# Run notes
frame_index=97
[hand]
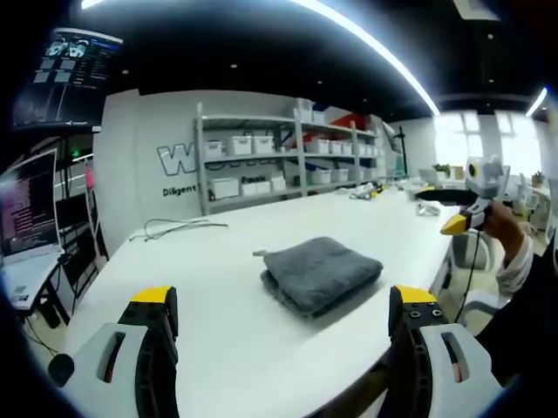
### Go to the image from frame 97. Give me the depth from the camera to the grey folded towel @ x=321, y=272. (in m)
about 0.29 m

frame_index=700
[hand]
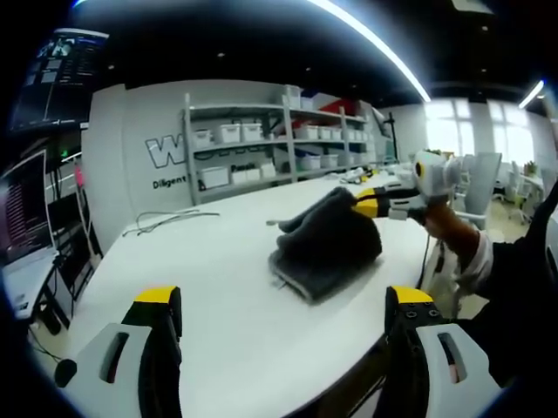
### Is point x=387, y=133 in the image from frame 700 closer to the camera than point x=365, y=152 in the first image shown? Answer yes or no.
yes

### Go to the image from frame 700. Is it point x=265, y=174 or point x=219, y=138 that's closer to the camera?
point x=219, y=138

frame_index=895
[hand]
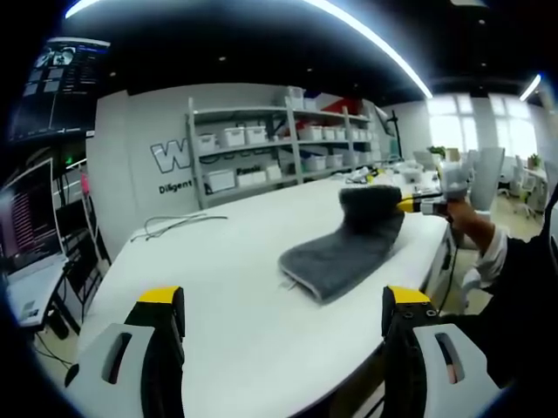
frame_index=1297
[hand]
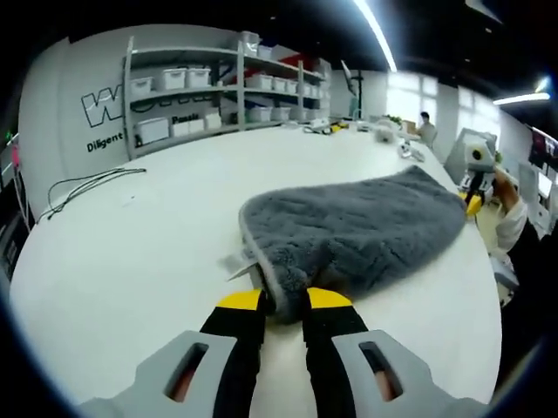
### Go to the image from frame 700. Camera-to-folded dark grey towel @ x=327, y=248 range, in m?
about 0.33 m

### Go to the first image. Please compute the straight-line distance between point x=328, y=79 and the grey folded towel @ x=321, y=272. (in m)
about 3.72 m

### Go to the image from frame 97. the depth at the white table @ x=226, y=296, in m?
about 0.32 m

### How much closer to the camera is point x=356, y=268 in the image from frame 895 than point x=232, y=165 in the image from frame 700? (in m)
2.63 m

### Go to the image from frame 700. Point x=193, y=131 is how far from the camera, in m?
about 2.42 m

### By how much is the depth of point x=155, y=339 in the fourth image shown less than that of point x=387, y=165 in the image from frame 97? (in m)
4.88 m

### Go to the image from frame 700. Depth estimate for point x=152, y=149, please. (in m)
about 2.13 m

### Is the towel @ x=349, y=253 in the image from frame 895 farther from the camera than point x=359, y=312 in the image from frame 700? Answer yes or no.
yes

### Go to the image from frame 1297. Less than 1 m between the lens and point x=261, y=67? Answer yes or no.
no

